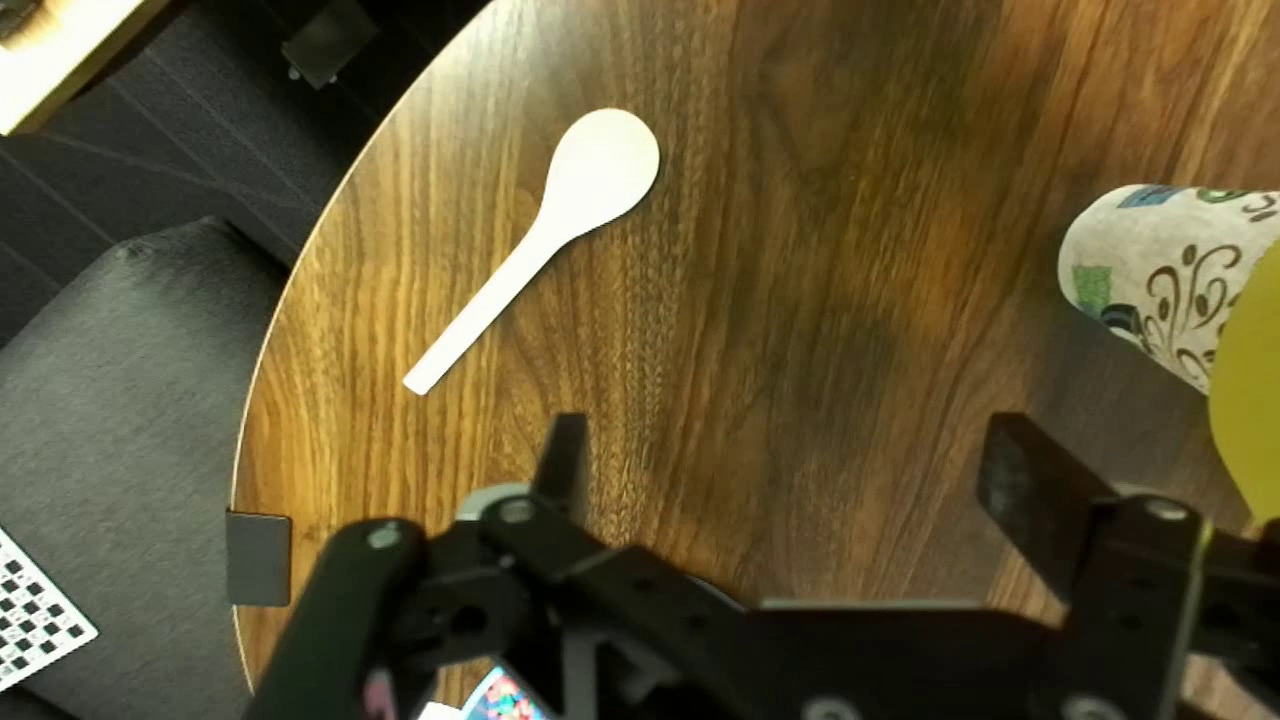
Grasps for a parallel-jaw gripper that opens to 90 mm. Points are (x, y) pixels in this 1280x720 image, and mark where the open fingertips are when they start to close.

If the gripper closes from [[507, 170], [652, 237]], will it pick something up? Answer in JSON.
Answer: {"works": true}

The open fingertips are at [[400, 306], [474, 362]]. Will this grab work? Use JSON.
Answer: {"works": false, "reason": "slips"}

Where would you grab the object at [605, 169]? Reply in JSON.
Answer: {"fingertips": [[504, 202], [572, 268]]}

